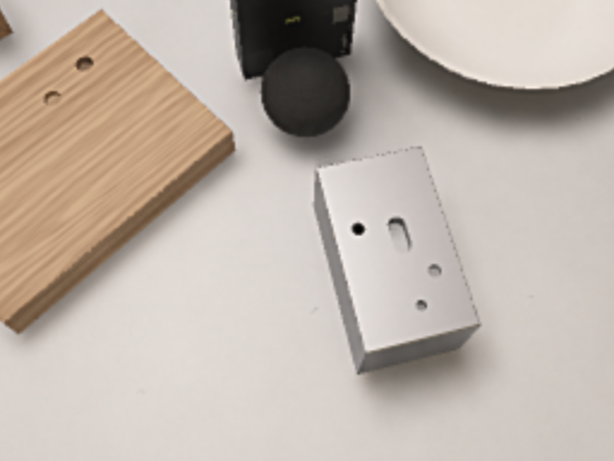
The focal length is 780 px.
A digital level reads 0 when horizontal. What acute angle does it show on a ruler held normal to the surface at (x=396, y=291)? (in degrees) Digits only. 90
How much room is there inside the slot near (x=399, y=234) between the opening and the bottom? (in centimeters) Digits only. 0.7
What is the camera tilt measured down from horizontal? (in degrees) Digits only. 70
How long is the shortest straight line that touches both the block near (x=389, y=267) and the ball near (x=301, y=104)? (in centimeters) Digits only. 2.6
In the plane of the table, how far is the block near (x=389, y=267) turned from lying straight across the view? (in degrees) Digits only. 77
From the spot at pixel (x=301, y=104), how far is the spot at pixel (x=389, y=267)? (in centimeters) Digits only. 8.1
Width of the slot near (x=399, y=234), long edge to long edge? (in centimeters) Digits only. 0.7
